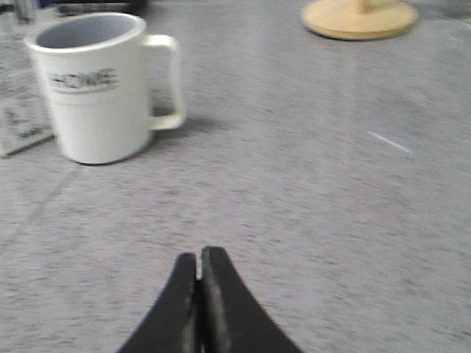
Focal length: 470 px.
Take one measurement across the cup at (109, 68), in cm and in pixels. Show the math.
Real span ~ 11.4 cm
Endpoints: (92, 14), (136, 151)
Span in pixels = sqrt((136 - 92)**2 + (151 - 14)**2) = 144 px
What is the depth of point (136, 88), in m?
0.355
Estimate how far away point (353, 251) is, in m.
0.274
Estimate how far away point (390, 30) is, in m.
0.526
